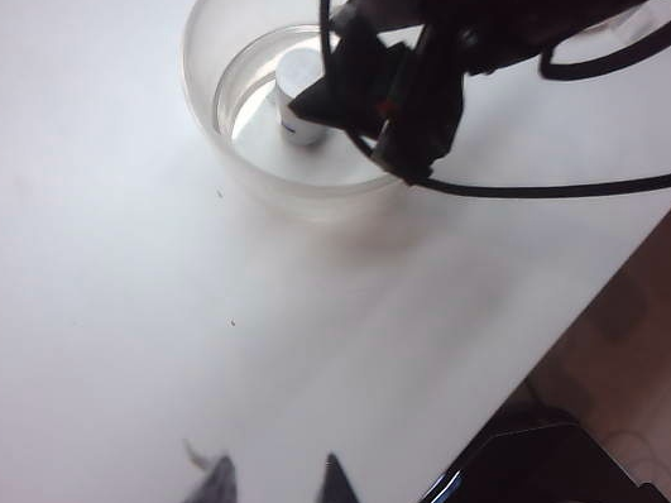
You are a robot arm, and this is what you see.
Prompt: The spot at <487, 95> vs the spot at <119, 355>: is the first one nearer the camera? True or false?
Response: false

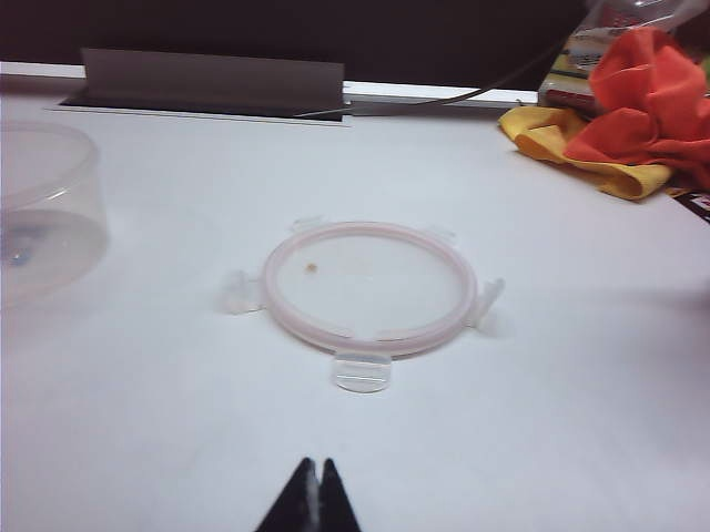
Prompt: The spot at <262, 157> vs the spot at <544, 309>: is the first one nearer the camera? True or false?
Response: false

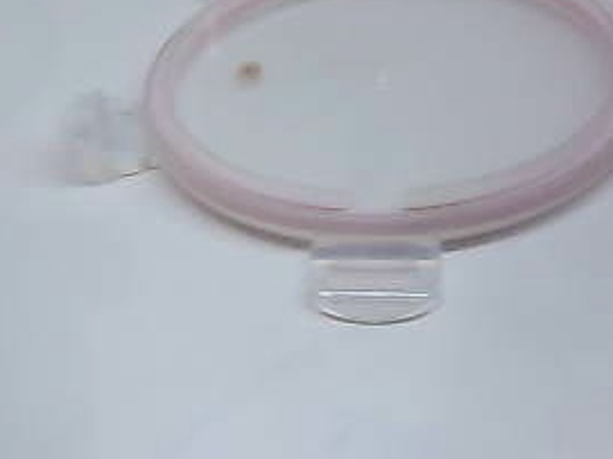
Prompt: The spot at <381, 444> vs the spot at <365, 295>: is the first one nearer the camera? True or false?
Response: true

